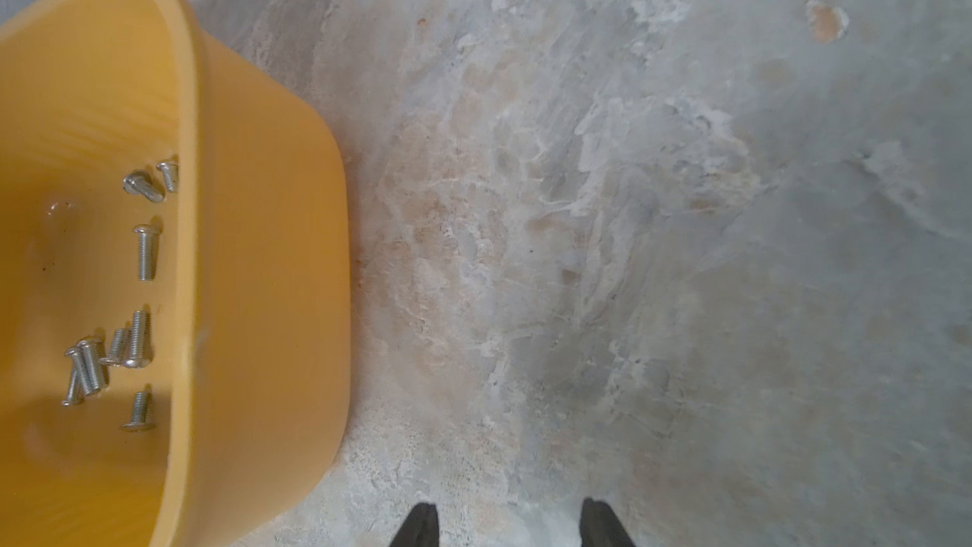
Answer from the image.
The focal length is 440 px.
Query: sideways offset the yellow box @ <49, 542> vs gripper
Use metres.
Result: 0.181 metres to the left
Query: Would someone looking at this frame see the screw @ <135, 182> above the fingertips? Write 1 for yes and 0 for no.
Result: 1
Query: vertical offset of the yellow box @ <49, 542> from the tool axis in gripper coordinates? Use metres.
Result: 0.077 metres down
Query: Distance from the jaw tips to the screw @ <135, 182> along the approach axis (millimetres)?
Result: approx. 136 millimetres
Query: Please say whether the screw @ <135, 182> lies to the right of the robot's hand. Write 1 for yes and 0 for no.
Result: 0
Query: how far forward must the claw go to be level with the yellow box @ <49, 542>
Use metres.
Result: approx. 0.045 metres
